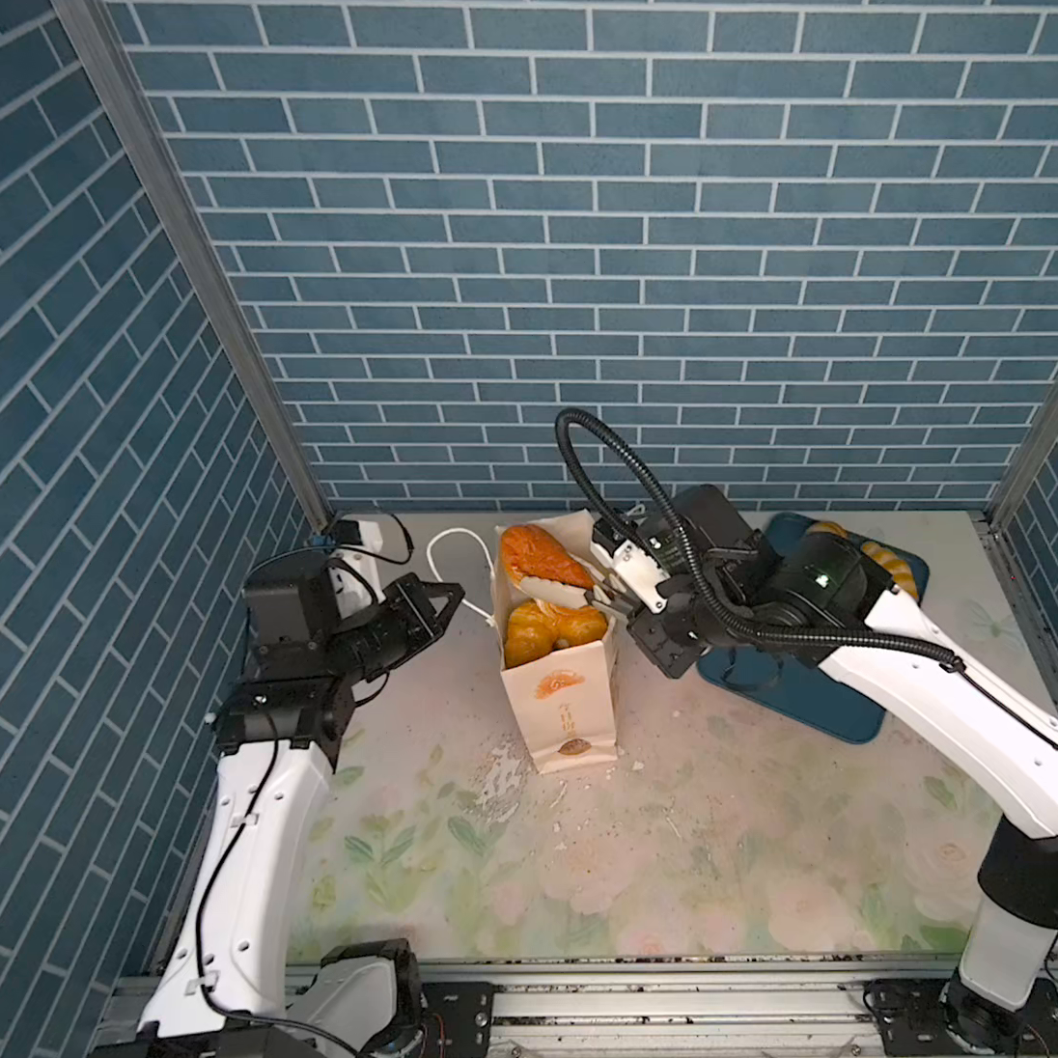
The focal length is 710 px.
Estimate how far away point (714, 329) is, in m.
1.01
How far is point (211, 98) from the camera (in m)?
0.80
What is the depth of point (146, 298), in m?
0.84
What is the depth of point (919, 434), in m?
1.16
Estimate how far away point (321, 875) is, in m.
0.86
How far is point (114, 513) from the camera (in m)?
0.78
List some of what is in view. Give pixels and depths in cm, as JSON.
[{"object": "aluminium base rail", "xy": [512, 1054], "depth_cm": 73.5}]
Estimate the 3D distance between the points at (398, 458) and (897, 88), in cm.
87.4
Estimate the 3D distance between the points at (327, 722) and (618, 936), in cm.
46.0
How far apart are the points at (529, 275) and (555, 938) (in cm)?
83.4
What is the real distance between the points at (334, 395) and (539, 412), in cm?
31.7
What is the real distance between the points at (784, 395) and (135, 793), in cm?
99.6
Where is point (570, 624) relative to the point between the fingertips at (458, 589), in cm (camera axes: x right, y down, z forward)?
10.7, 4.6, 13.8
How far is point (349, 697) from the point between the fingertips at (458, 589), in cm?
20.2
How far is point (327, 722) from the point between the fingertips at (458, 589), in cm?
24.6
